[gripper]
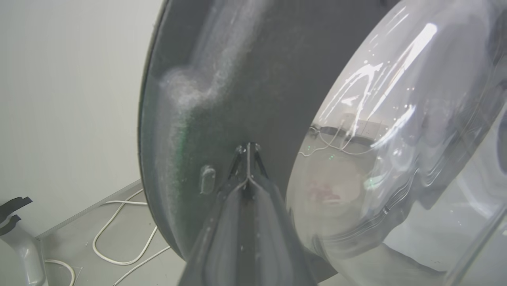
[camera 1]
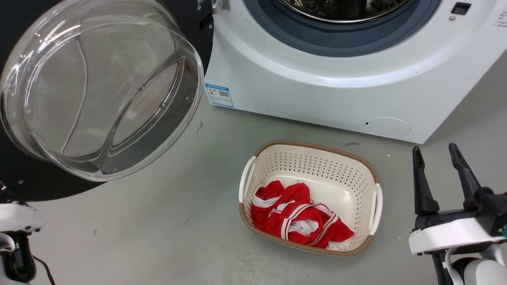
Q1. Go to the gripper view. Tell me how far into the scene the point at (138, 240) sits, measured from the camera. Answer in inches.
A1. 26.3 inches

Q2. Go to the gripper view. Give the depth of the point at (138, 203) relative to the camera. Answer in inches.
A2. 31.8 inches

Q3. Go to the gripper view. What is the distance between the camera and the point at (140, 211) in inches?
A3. 30.7 inches

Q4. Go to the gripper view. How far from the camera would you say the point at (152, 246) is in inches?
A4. 25.7 inches

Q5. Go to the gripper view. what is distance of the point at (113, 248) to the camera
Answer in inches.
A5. 25.5 inches

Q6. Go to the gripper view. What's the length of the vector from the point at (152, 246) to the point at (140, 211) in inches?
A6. 7.2 inches

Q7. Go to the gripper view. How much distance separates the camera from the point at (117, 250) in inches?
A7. 25.4 inches

